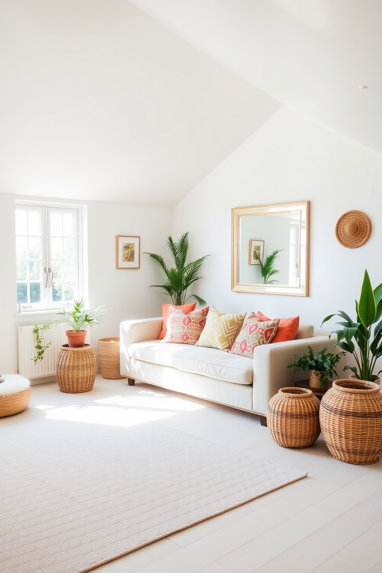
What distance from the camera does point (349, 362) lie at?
467 cm

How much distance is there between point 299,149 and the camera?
5.04m

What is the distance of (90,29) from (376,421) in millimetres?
3391

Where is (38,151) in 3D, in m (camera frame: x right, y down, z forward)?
(-1.45, -1.28, 4.68)

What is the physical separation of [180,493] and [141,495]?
0.72 feet

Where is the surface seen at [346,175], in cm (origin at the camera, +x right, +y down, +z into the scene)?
(146, -105, 465)

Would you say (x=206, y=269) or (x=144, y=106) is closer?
(x=144, y=106)

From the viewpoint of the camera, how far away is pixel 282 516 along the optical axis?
8.43ft

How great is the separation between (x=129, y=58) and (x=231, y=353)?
2.72m

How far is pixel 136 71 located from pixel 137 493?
3292 millimetres

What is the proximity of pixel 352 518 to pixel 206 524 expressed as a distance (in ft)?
2.48

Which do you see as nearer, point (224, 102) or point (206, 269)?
point (224, 102)

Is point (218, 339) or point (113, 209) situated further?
point (113, 209)

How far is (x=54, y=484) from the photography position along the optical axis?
2939 millimetres

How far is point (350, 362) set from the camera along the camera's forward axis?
15.3 ft

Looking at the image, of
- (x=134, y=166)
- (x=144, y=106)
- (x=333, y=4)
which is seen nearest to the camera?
(x=333, y=4)

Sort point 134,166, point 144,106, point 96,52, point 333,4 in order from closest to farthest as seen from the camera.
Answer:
1. point 333,4
2. point 96,52
3. point 144,106
4. point 134,166

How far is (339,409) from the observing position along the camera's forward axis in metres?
3.27

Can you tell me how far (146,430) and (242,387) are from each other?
0.87 m

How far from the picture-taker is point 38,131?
14.5 feet

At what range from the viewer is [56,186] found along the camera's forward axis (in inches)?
210

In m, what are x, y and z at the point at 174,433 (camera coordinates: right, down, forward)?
(-0.13, 1.14, 3.84)

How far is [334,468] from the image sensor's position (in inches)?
126
